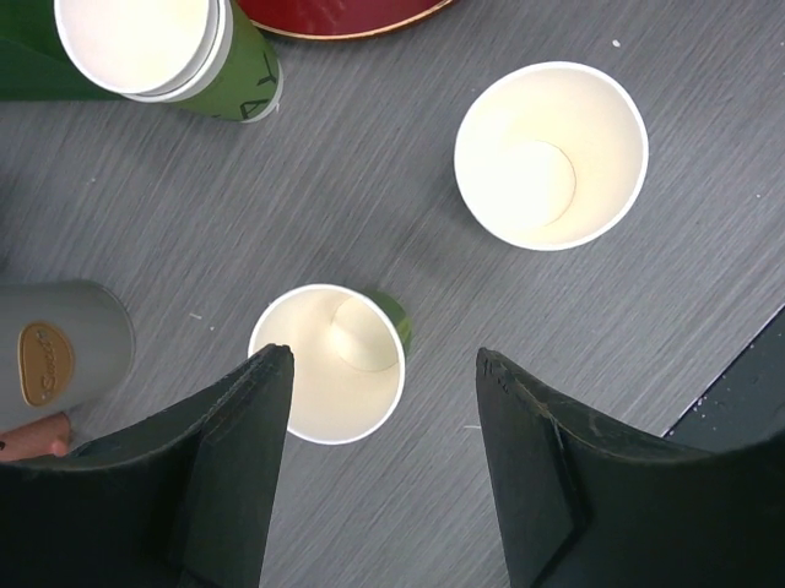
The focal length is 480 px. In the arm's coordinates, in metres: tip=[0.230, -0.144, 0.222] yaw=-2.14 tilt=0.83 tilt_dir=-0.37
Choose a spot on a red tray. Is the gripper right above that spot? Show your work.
Red tray: pixel (303, 18)
Where the gripper would land: (446, 303)
Gap right in the image ≈ -0.100 m
Gap up in the image ≈ 0.204 m
Image right, in the arm's axes = (cos(yaw), sin(yaw)) = (cos(-2.14), sin(-2.14)) = (-0.539, -0.842)
Image up, in the arm's axes = (-sin(yaw), cos(yaw)) = (0.842, -0.539)
Move = gap right * image right + gap up * image up = -0.100 * (-0.539, -0.842) + 0.204 * (0.842, -0.539) = (0.226, -0.026) m
Target = tip + move = (0.230, -0.144) + (0.226, -0.026) = (0.456, -0.170) m
Length of the move = sqrt(0.226^2 + (-0.026)^2) = 0.227 m
Lined up (within 0.02 m)? 0.227 >= 0.02, so no
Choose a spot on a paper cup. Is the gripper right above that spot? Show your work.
Paper cup: pixel (552, 143)
Where the gripper would land: (446, 303)
Gap right in the image ≈ 0.072 m
Gap up in the image ≈ 0.108 m
Image right, in the arm's axes = (cos(yaw), sin(yaw)) = (cos(-2.14), sin(-2.14)) = (-0.539, -0.842)
Image up, in the arm's axes = (-sin(yaw), cos(yaw)) = (0.842, -0.539)
Move = gap right * image right + gap up * image up = 0.072 * (-0.539, -0.842) + 0.108 * (0.842, -0.539) = (0.052, -0.119) m
Target = tip + move = (0.230, -0.144) + (0.052, -0.119) = (0.282, -0.263) m
Length of the move = sqrt(0.052^2 + (-0.119)^2) = 0.130 m
Lined up (within 0.02 m)? 0.130 >= 0.02, so no
